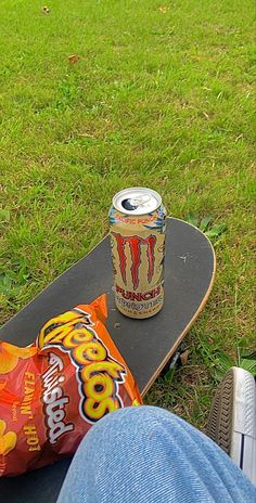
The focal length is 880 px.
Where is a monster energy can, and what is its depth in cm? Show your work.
Location: (138, 252)
Edges: (136, 186), (139, 317)
Size in the image = √((139 - 136)² + (317 - 186)²) = 131 px
Actual size ≈ 16.2 cm
Distance from the camera = focal length · actual size / size in the image = 880 · 16.2 / 131 = 108.8 cm
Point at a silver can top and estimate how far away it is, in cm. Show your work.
Location: (137, 201)
Edges: (113, 202), (161, 200)
Size in the image = √((161 - 113)² + (202 - 200)²) = 48 px
Actual size ≈ 5.9 cm
Distance from the camera = focal length · actual size / size in the image = 880 · 5.9 / 48 = 108.2 cm
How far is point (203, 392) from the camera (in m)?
1.193
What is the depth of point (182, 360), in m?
1.216
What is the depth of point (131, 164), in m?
1.593
